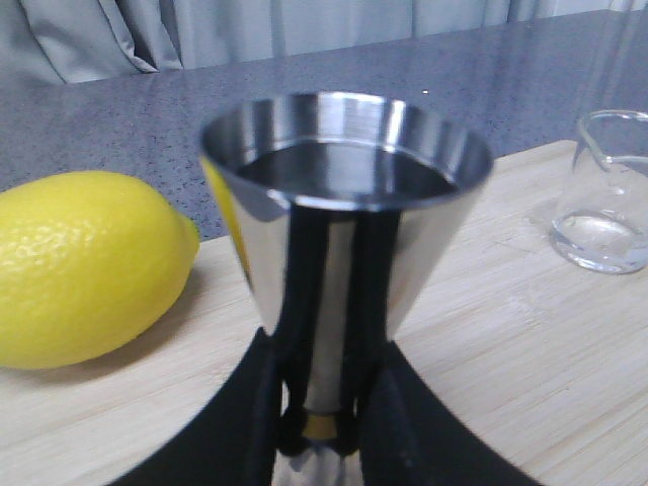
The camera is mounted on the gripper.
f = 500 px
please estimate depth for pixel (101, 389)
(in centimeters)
17.7 centimeters
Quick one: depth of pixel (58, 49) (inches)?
18.5 inches
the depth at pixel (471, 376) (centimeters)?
18.5 centimeters
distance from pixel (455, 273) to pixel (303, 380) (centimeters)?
15.8 centimeters
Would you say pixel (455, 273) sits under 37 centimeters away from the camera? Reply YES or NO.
YES
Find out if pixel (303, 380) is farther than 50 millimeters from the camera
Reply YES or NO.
YES
